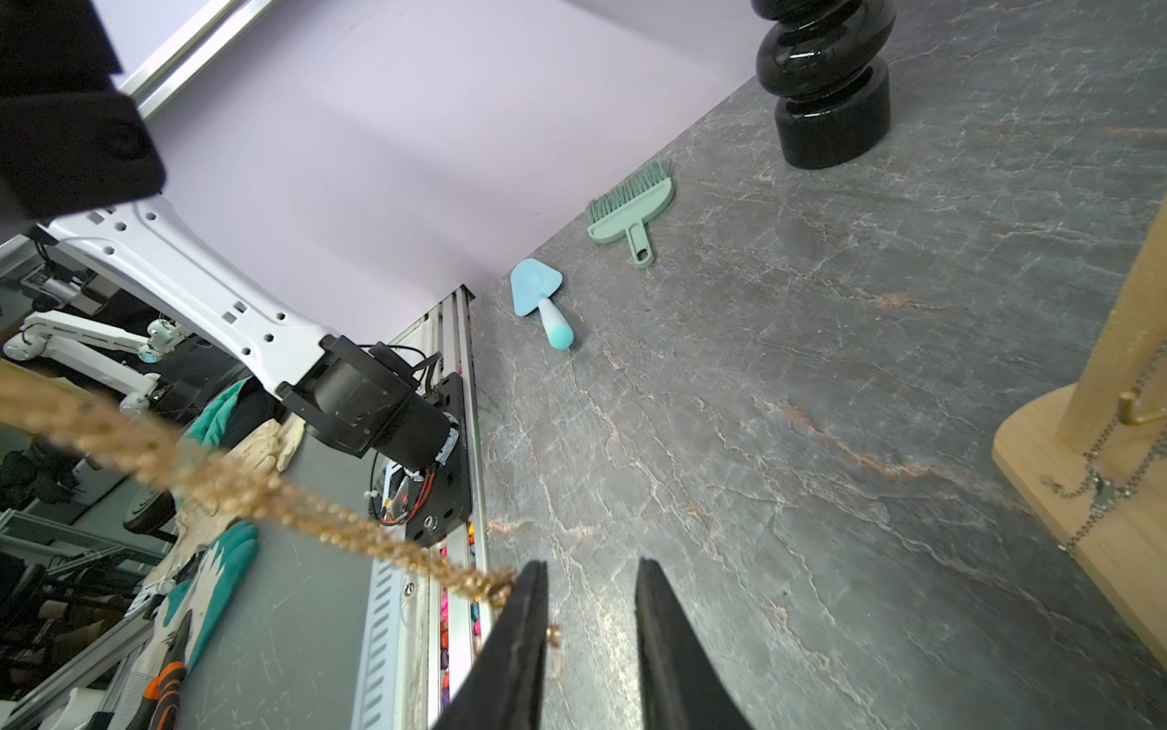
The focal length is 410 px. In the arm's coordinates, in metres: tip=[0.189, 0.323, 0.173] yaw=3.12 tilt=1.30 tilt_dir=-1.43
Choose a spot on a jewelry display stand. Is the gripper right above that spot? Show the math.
Jewelry display stand: pixel (1047, 434)
Where the gripper would land: (763, 697)
Offset right in the image ~ 0.152 m
Offset up in the image ~ 0.077 m
Image right, in the arm's axes = (cos(yaw), sin(yaw)) = (cos(3.12), sin(3.12)) = (-1.000, 0.022)
Image up, in the arm's axes = (-sin(yaw), cos(yaw)) = (-0.022, -1.000)
Move = offset right * image right + offset up * image up = 0.152 * (-1.000, 0.022) + 0.077 * (-0.022, -1.000) = (-0.154, -0.074) m
Target = tip + move = (0.189, 0.323) + (-0.154, -0.074) = (0.035, 0.249) m
Length of the move = sqrt((-0.154)**2 + (-0.074)**2) = 0.171 m
Lined up (within 0.02 m)? 0.171 >= 0.02, so no
